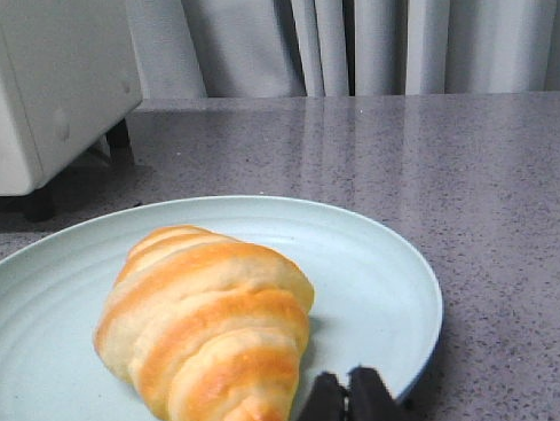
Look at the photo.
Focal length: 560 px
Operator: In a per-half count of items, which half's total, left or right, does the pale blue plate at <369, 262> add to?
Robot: right
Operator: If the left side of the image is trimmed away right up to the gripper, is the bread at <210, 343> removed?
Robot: yes
